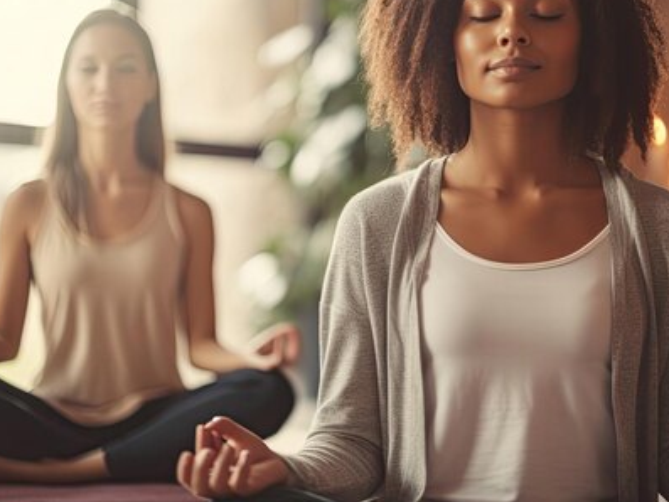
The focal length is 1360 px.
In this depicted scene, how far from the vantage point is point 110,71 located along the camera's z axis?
2.75 metres

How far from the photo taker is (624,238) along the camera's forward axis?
1.56m

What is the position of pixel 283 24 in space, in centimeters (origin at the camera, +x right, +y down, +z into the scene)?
(-22, -99, 595)

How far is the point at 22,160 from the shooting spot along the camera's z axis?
518 cm

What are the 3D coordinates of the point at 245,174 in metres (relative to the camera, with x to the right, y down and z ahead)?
(-0.39, -0.33, 5.90)

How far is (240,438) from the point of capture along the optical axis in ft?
4.50

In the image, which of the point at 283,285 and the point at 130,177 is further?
the point at 283,285

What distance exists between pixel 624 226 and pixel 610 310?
11 centimetres

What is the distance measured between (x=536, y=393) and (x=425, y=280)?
185 millimetres

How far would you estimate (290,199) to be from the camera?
567cm

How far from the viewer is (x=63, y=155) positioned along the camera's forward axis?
2850 mm

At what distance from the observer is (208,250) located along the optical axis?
2.86 metres

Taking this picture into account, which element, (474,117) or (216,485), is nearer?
(216,485)

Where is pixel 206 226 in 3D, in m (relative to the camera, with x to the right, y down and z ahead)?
(-0.27, -0.05, 2.86)

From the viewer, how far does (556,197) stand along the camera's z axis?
1.62 metres

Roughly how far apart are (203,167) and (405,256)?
4.23m

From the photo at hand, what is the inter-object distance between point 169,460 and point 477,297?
54.9 inches

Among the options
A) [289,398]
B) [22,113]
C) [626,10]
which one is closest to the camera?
[626,10]

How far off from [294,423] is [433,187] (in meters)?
2.96

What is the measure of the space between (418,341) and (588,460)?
0.23 m

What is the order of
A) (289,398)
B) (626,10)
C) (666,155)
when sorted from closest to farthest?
1. (626,10)
2. (289,398)
3. (666,155)

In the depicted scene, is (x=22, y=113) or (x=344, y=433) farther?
(x=22, y=113)

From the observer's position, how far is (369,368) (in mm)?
1602
